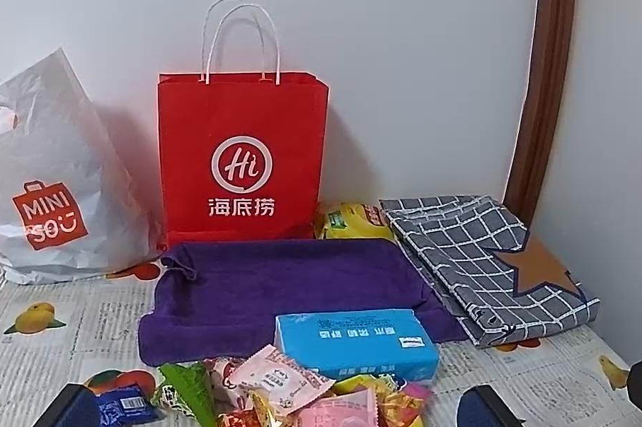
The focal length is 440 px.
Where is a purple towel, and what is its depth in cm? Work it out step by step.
Pixel: (279, 289)
Edges: (153, 306), (428, 283)
Apparent span = √((428 − 153)² + (306 − 283)²) = 276 px
Actual span ≈ 34.8 cm
Distance from the camera = focal length × actual span / apparent span = 440 × 34.8 / 276 = 55.5 cm
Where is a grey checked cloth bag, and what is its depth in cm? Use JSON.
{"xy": [488, 264], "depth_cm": 63.1}
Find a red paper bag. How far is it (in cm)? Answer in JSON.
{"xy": [241, 159], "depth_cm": 58.4}
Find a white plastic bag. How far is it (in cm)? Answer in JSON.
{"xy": [44, 191], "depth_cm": 50.5}
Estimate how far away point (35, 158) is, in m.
0.467
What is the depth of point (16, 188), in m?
0.494
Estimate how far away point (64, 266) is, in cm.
56.8
